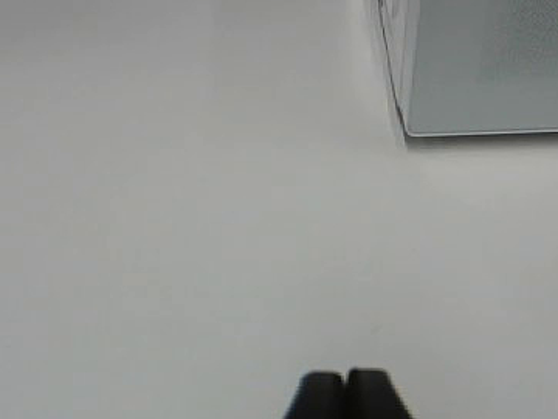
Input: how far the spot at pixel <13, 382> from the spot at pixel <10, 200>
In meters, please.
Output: 0.133
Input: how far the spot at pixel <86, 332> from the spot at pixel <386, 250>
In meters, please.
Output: 0.174
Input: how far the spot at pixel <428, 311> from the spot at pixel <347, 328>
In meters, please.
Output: 0.046
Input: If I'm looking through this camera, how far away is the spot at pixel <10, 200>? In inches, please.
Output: 19.4
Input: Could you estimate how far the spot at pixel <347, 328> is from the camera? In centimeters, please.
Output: 41.3
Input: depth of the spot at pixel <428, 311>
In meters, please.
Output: 0.417
